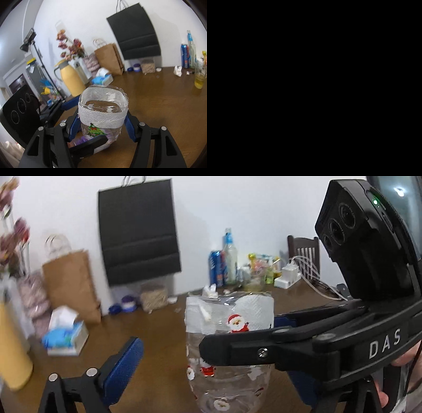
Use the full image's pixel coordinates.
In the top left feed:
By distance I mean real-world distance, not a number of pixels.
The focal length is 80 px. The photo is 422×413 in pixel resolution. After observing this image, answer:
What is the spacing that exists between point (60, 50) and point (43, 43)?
2.398ft

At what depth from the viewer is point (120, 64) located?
614mm

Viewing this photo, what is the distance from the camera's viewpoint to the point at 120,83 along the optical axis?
522 millimetres

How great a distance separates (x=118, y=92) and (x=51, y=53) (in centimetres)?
157.6

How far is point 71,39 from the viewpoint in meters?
0.745

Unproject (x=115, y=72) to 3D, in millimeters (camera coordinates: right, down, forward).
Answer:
(107, -131, 646)

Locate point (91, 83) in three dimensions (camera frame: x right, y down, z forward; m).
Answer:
(-0.097, -0.036, 0.721)

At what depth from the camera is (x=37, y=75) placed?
203.6 centimetres

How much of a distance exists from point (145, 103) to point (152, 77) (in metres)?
0.224

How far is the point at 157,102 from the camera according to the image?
26.2cm

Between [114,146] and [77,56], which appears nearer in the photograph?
[114,146]

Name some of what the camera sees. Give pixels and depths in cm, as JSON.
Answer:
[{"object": "cup", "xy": [103, 113], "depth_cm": 8.1}, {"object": "wooden table", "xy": [162, 103], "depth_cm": 24.7}, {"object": "yellow jug", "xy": [72, 80], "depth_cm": 57.1}]

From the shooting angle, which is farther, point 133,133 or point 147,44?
point 147,44

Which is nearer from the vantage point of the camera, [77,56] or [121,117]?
[121,117]

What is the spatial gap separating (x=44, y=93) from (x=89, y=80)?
222.0 centimetres

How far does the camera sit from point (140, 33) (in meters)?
0.322

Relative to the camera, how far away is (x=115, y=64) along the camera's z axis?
61.0cm

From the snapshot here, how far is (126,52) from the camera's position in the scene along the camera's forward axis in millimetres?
452
